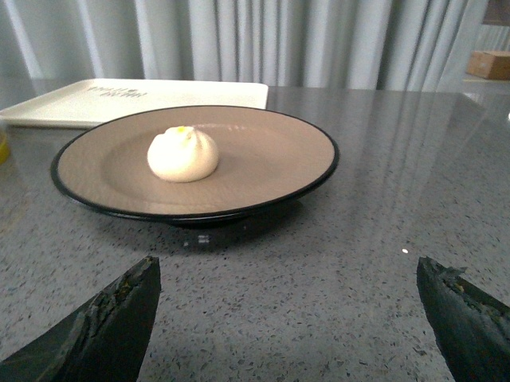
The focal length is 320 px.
How wide must the gripper open to fit around the white pleated bun?
=> 5.8 cm.
camera to the cream tray distance pls
=> 54.8 cm.
